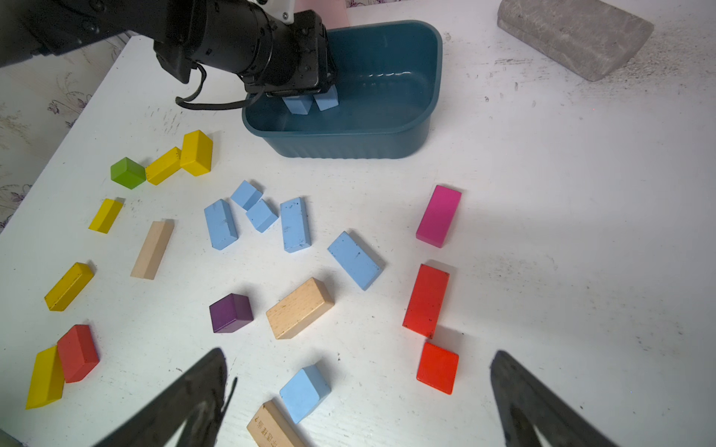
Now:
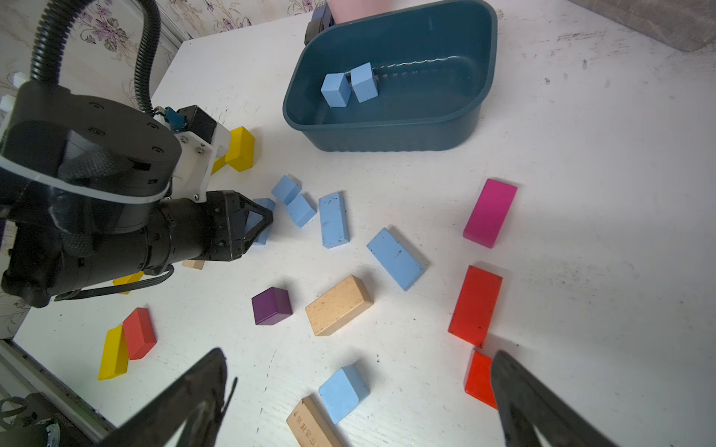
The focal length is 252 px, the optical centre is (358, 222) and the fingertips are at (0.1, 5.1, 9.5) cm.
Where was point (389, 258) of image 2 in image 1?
[348, 260]
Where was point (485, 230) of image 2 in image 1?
[435, 231]
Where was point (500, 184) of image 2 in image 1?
[447, 190]
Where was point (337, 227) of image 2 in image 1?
[298, 231]
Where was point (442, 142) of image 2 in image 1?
[397, 151]
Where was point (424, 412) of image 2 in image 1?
[382, 403]
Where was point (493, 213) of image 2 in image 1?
[442, 216]
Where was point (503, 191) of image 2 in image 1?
[450, 196]
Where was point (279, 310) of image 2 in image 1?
[238, 317]
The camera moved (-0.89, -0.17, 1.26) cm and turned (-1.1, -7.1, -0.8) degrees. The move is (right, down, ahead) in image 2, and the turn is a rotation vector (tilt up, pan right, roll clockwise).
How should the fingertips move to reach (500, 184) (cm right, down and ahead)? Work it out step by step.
Same point in image 1: (447, 190)
Lens distortion: small
With the camera's turn undone = (447, 190) rotated by (1.1, 7.1, 0.8) degrees = (485, 185)
Parallax in x = 485 - 500 = -15 px
Pixels from centre = 485 - 358 = 127 px
Depth = (focal length × move right - pixels from centre × move ahead) / parallax = (252 × (-0.89) - 127 × 1.26) / (-15) = (-224.28 - 160.02) / (-15) = -384.3 / (-15) = 25.6 cm
Right of the camera ≈ 14.4 cm
Down from the camera ≈ -3.5 cm
Offset = (right, down, depth) - fingertips = (14.4, -3.5, 25.6) - (0.1, 5.1, 9.5) = (14.3, -8.6, 16.1) cm
Between the fingers? no
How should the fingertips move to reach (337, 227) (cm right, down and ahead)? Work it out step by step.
Same point in image 1: (298, 231)
Lens distortion: small
With the camera's turn undone = (298, 231) rotated by (1.1, 7.1, 0.8) degrees = (330, 225)
Parallax in x = 330 - 337 = -7 px, too small to triangulate
Depth by eye ≈ 29.5 cm
Right of the camera = (x - centre x) × depth / focal length = (337 - 358) × 29.5 / 252 = -2.5 cm
Down from the camera = (y - centre y) × depth / focal length = (227 - 222) × 29.5 / 252 = 0.6 cm
Offset = (right, down, depth) - fingertips = (-2.5, 0.6, 29.5) - (0.1, 5.1, 9.5) = (-2.6, -4.5, 20.0) cm
Between the fingers? no
